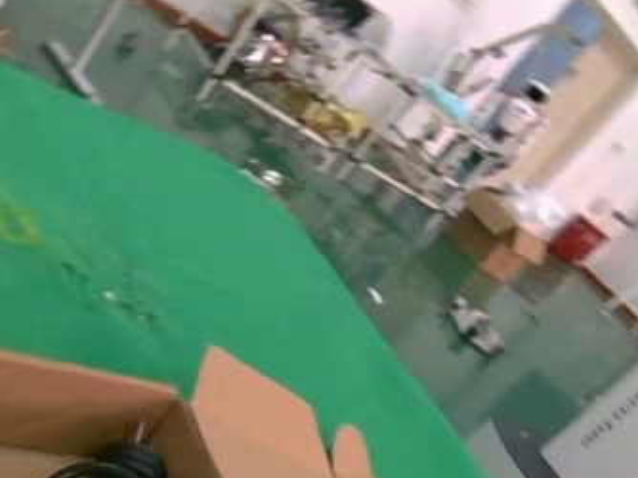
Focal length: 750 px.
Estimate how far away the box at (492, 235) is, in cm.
536.1
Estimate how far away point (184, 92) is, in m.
4.153
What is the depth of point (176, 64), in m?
4.498
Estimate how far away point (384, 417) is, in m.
0.660
